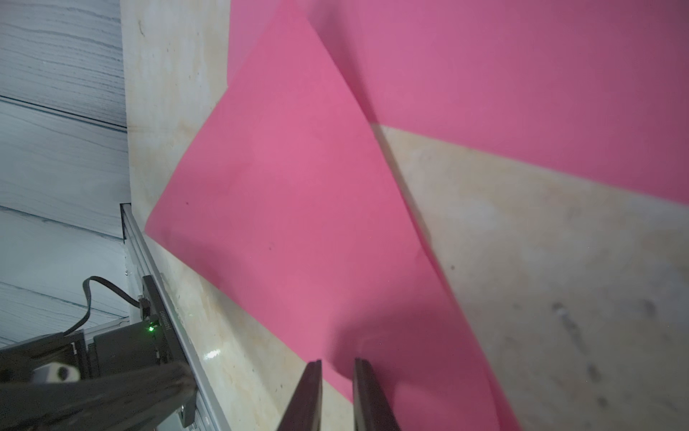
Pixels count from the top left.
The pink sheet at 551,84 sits 0.100 metres from the gripper's fingertips.
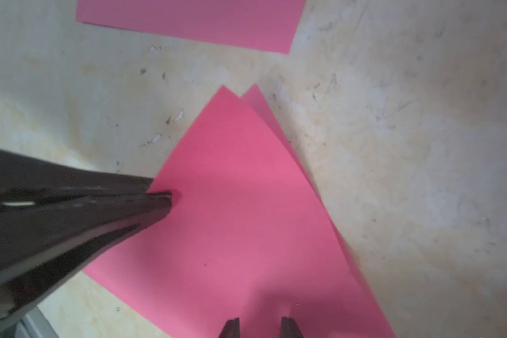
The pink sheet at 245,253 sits 0.030 metres from the gripper's fingertips.
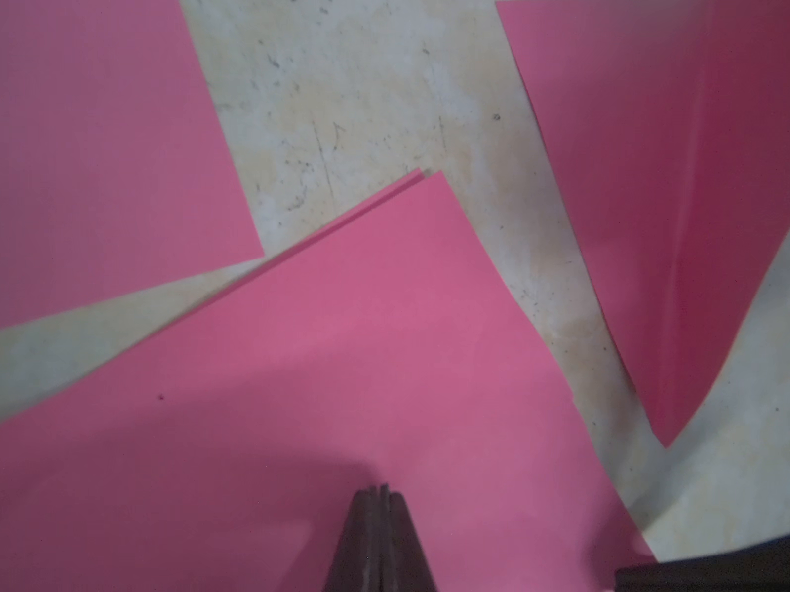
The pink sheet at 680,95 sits 0.233 metres from the gripper's fingertips.
